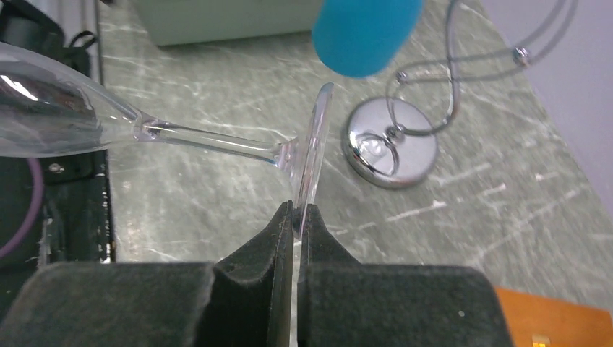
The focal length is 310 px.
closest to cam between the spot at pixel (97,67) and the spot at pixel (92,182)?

spot at pixel (92,182)

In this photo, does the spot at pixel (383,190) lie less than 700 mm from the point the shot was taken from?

yes

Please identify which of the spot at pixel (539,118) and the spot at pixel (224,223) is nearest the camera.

spot at pixel (224,223)

